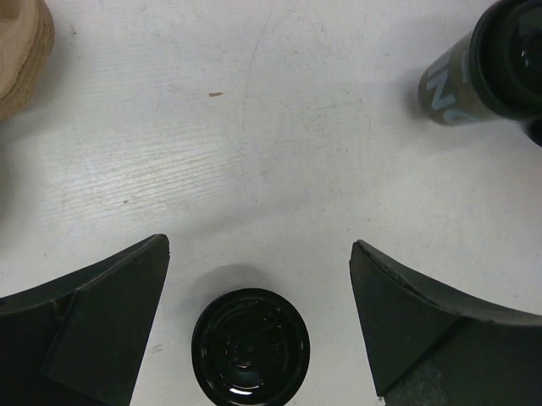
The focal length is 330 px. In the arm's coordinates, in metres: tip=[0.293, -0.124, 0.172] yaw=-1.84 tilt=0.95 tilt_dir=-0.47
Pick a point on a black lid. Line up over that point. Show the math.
Black lid: at (251, 347)
Going straight down, the gripper lands at: (219, 231)
Error right in the image ≈ 0.021 m
Error up in the image ≈ -0.090 m
Image right, in the arm's axes = (cos(yaw), sin(yaw)) = (cos(-1.84), sin(-1.84)) = (-0.266, -0.964)
Image up, in the arm's axes = (-sin(yaw), cos(yaw)) = (0.964, -0.266)
Move = error right * image right + error up * image up = 0.021 * (-0.266, -0.964) + (-0.090) * (0.964, -0.266) = (-0.092, 0.004) m
Goal = tip + move = (0.293, -0.124) + (-0.092, 0.004) = (0.201, -0.120) m
Distance to move = sqrt((-0.092)^2 + 0.004^2) = 0.092 m
Lined up already (within 0.02 m)? 0.092 >= 0.02, so no
